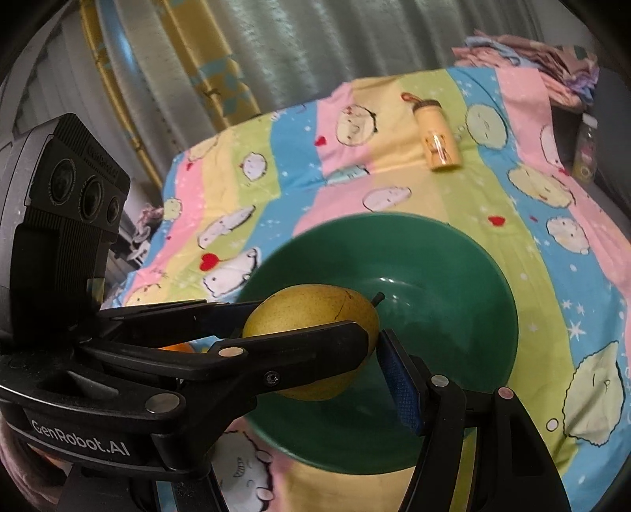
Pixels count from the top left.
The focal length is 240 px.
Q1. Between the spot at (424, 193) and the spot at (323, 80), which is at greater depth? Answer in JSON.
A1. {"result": "spot at (323, 80)"}

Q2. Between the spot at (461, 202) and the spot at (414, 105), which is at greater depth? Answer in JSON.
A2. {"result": "spot at (414, 105)"}

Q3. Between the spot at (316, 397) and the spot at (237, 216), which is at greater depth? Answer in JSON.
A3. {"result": "spot at (237, 216)"}

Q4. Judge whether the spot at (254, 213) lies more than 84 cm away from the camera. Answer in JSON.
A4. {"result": false}

